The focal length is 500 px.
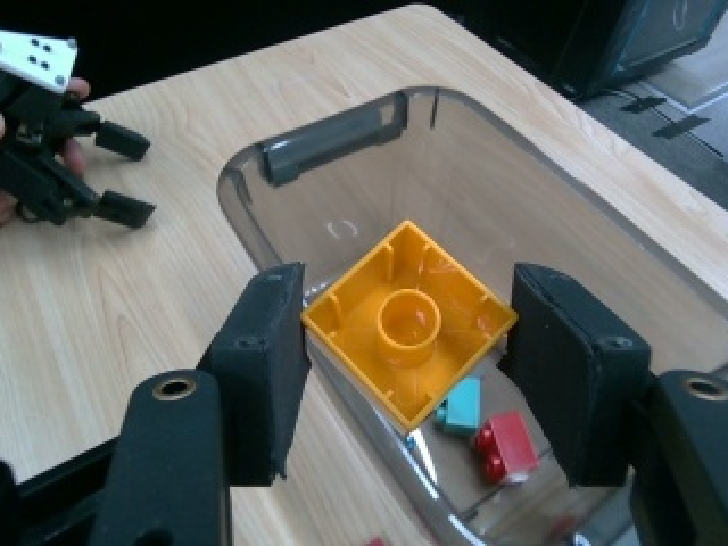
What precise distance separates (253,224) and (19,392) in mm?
213

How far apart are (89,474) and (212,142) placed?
0.437 m

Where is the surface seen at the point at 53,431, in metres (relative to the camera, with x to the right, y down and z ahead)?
(-0.190, 0.097, 0.302)

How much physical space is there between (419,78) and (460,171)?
0.837 ft

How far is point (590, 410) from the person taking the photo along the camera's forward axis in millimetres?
71

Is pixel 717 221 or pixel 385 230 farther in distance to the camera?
pixel 717 221

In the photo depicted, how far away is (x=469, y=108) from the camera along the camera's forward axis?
29.3cm

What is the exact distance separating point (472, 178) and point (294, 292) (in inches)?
9.69

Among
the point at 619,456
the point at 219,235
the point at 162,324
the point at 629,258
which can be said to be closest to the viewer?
the point at 619,456

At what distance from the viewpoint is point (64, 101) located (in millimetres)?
396

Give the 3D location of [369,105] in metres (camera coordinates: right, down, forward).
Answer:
(0.003, -0.099, 0.293)

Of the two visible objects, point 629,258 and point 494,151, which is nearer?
point 629,258

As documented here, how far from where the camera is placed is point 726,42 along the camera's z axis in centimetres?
180.0

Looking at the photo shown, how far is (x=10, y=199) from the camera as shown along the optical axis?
1.224 feet

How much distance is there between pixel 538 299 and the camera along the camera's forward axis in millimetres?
85

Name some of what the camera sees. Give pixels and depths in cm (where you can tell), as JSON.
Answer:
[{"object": "orange brick", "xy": [406, 326], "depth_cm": 10.3}, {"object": "teal brick", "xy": [460, 403], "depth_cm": 29.7}, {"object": "clear plastic container", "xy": [342, 128]}, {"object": "red brick", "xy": [506, 447], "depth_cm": 26.8}]

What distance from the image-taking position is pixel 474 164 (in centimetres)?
30.7

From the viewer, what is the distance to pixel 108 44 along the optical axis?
0.727 m
